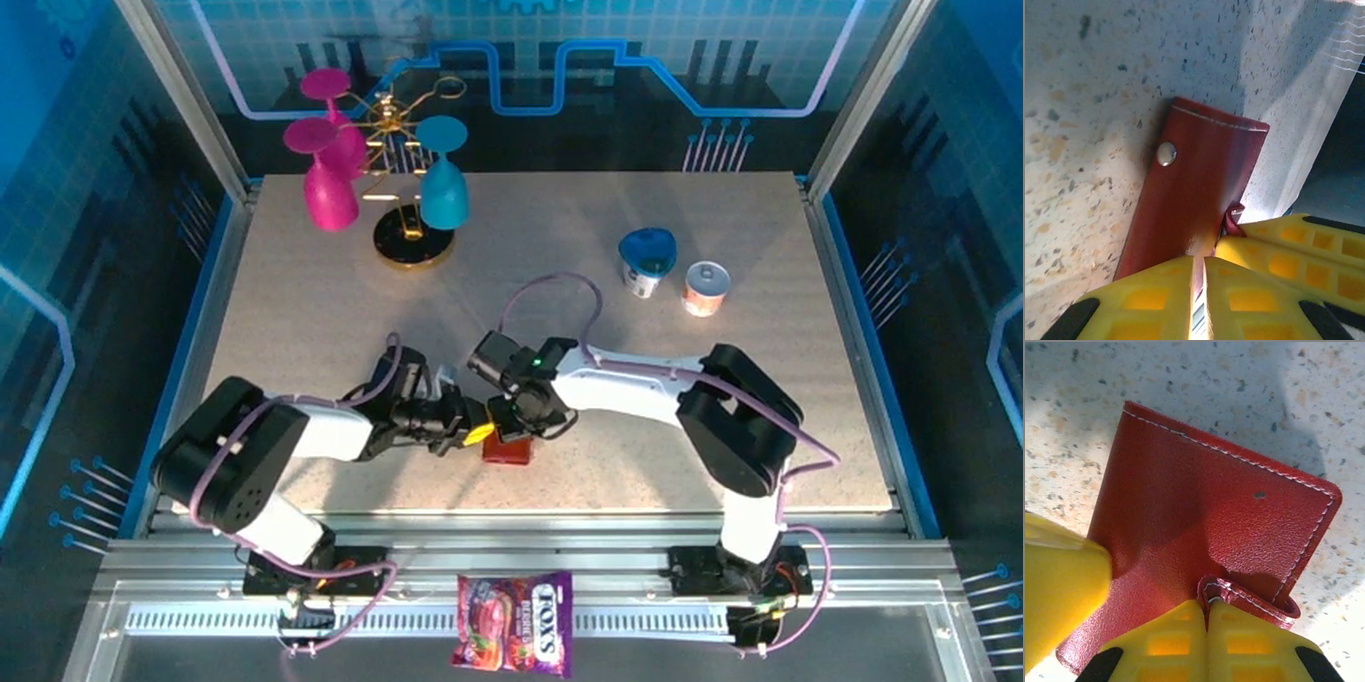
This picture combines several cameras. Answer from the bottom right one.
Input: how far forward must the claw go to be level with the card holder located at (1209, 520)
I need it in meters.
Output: 0.010 meters
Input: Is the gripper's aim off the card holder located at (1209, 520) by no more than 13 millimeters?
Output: no
